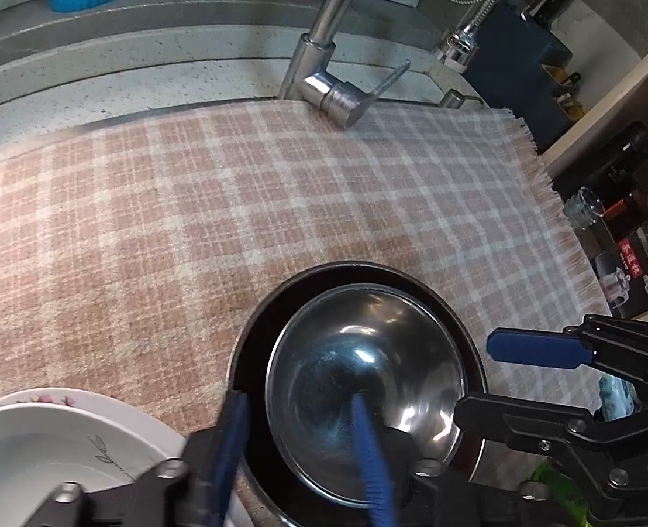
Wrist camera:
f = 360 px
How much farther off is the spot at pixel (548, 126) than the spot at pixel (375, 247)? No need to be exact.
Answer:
About 0.17 m
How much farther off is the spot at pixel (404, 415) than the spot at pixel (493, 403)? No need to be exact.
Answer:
About 0.07 m
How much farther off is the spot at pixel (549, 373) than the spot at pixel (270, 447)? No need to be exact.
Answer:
About 0.19 m
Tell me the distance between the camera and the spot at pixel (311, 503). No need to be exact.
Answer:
About 0.13 m
